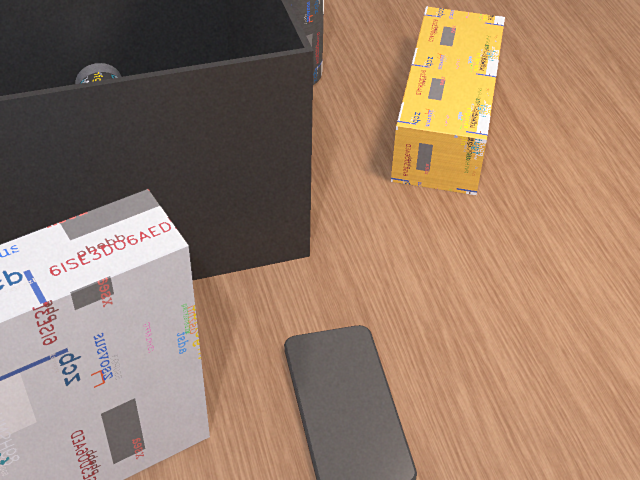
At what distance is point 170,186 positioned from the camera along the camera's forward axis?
0.767 metres

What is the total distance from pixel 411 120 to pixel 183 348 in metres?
0.350

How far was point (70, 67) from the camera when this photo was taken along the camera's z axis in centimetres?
101.1

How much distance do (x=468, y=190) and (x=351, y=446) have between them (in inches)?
12.00

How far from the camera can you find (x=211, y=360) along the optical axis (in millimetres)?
793

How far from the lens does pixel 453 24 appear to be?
1.004m

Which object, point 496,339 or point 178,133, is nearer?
point 178,133

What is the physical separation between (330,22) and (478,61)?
0.230 m

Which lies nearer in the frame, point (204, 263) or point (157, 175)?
point (157, 175)

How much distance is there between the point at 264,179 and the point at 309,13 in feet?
0.817

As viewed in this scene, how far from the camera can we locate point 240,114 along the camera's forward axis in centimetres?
73.6

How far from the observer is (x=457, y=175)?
3.013 feet

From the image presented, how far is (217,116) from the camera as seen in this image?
0.731m

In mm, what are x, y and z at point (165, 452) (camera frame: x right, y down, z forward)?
(-114, 156, 723)

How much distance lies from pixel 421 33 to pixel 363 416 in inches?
16.77

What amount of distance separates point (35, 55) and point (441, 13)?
415 mm

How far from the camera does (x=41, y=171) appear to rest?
720mm

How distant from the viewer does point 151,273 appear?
0.589 metres

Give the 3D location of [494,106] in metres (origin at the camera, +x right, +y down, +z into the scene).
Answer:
(0.182, -0.139, 1.026)

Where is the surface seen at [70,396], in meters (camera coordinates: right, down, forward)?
(-0.158, 0.099, 0.622)

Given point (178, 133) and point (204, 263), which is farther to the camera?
point (204, 263)
